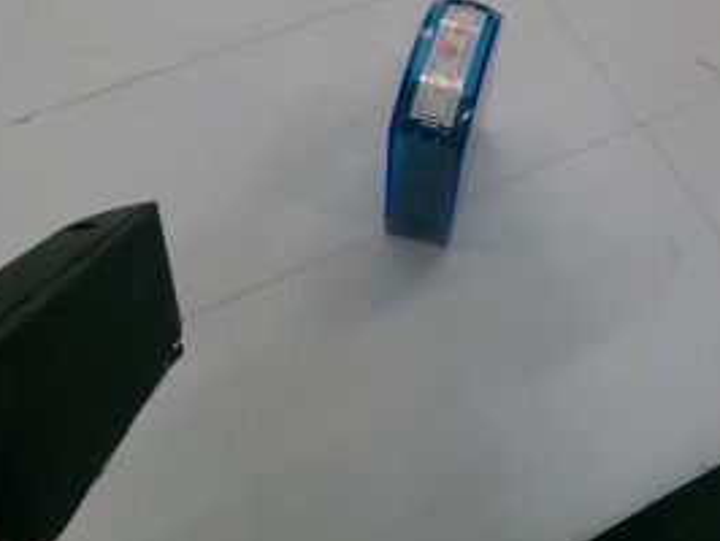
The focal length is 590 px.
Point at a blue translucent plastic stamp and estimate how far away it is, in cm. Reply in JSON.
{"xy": [450, 55], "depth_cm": 14.4}
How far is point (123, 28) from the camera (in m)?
0.213
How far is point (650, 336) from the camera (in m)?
0.179
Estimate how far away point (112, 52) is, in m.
0.209
